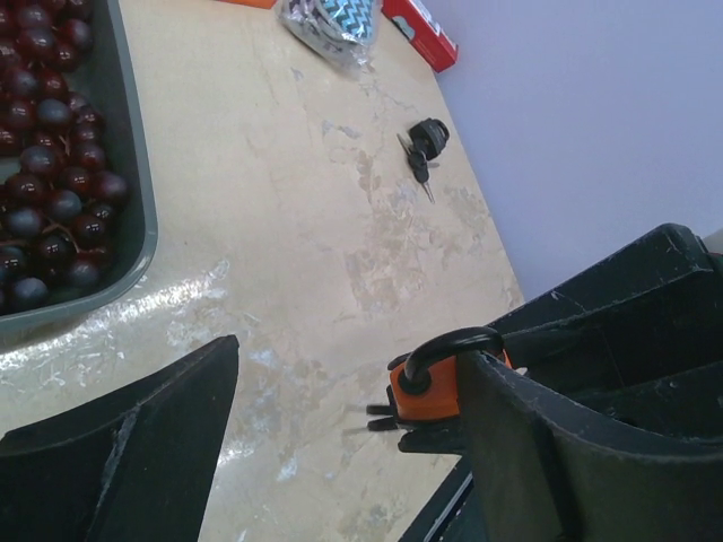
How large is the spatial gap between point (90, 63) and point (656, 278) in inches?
15.47

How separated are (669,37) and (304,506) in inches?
29.46

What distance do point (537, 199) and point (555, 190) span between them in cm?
3.5

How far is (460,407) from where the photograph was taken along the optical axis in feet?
0.460

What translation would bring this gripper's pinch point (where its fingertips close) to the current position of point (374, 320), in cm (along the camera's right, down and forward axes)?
(1.5, 2.9, 36.8)

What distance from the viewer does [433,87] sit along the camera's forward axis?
76.4cm

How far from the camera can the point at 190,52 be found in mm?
430

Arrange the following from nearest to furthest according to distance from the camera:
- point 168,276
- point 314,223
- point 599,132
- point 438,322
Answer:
point 168,276 → point 314,223 → point 438,322 → point 599,132

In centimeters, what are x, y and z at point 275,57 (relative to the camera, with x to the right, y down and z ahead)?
(-10.9, -25.4, 51.1)

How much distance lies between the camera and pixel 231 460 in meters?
0.357

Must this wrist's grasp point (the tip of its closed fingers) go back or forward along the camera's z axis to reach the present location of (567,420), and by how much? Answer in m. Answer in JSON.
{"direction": "back", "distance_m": 0.067}

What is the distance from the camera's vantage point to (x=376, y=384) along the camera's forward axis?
1.619 ft

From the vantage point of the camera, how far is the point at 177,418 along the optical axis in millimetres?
100

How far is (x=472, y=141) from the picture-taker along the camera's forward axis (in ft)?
2.695

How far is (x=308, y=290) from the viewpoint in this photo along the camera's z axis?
459 mm

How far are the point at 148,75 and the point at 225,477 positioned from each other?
0.355 m

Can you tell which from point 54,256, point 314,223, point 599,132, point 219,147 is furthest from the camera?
point 599,132

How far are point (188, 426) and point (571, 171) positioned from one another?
76.3cm

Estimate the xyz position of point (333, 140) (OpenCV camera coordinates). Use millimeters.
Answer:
(-43, -166, 545)

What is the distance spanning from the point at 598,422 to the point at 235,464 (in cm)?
34.3

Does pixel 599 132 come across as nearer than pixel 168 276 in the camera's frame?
No

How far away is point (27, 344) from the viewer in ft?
0.933

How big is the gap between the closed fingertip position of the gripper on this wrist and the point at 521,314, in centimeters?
7.6

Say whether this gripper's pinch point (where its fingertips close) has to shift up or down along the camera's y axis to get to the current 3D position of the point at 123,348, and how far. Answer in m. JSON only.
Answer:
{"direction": "down", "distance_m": 0.030}

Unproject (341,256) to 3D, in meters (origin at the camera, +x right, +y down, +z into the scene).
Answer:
(-0.031, -0.020, 0.504)

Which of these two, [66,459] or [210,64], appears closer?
[66,459]

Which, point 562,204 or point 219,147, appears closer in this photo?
point 219,147
